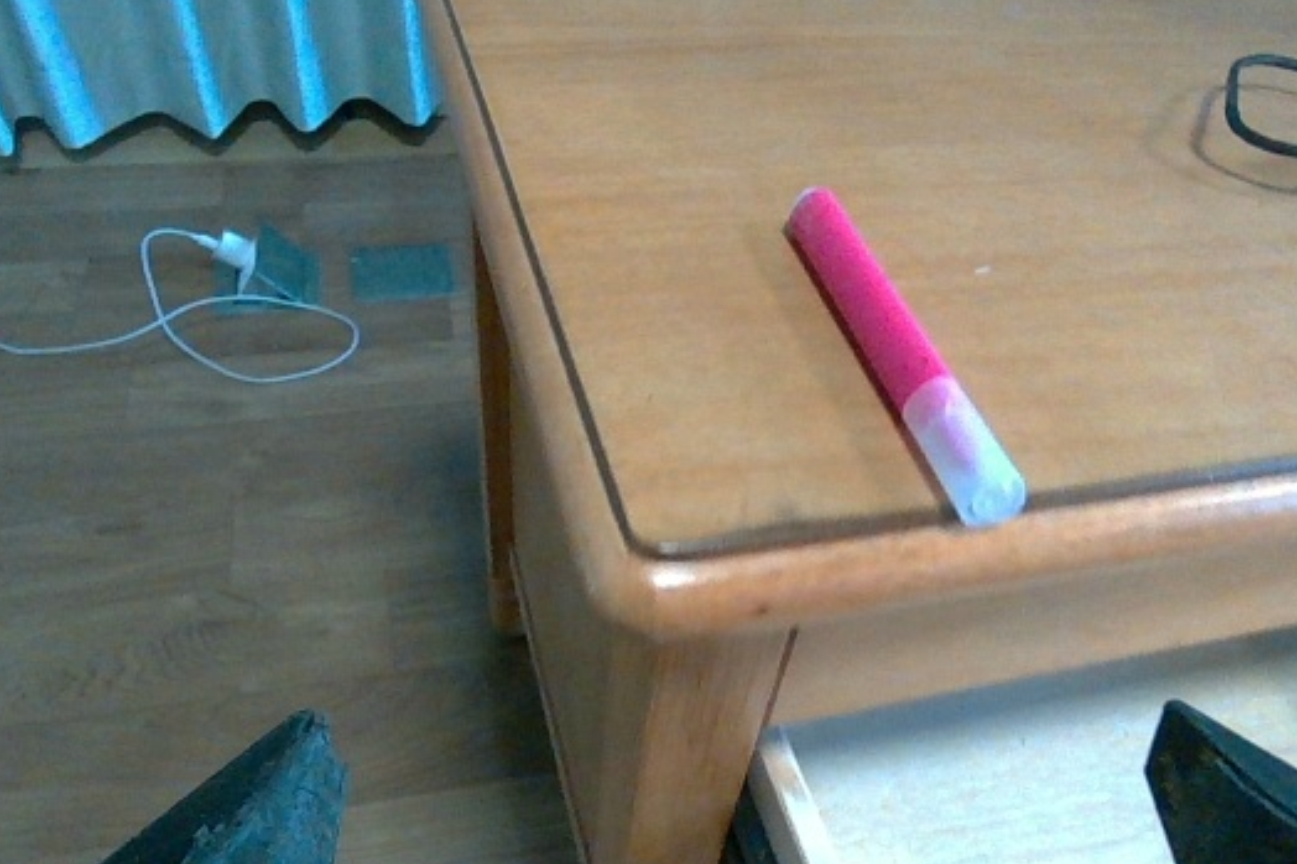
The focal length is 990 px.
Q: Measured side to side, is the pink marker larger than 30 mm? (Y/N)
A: N
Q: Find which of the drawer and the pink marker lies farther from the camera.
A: It would be the drawer.
